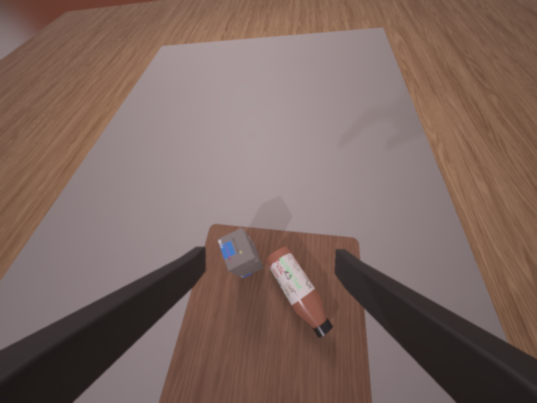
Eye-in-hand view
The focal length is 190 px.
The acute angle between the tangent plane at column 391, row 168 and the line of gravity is 90 deg.
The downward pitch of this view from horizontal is 62 deg.
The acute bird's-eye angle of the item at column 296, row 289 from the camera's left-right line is 58 deg.
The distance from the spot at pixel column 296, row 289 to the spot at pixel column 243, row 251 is 110 mm.
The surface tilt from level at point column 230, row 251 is 0 deg.
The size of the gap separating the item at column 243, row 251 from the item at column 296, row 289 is 10 mm.
